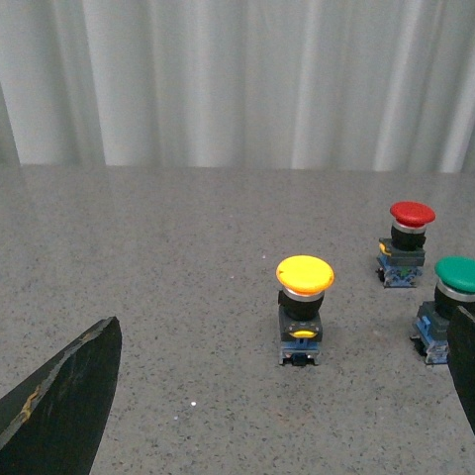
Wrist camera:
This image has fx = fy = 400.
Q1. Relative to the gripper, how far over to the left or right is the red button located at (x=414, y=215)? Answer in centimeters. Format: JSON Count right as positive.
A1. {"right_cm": 14}

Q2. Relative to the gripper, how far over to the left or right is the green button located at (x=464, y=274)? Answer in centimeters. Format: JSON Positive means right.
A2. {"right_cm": 14}

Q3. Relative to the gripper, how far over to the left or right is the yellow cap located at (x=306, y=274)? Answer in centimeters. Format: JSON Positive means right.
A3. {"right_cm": 4}

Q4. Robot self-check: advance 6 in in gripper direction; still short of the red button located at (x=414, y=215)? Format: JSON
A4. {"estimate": true}

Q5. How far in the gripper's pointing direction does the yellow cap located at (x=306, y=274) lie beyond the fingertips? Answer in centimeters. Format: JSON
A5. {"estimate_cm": 14}

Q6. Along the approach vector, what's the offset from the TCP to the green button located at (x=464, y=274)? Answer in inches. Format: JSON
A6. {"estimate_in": 6}

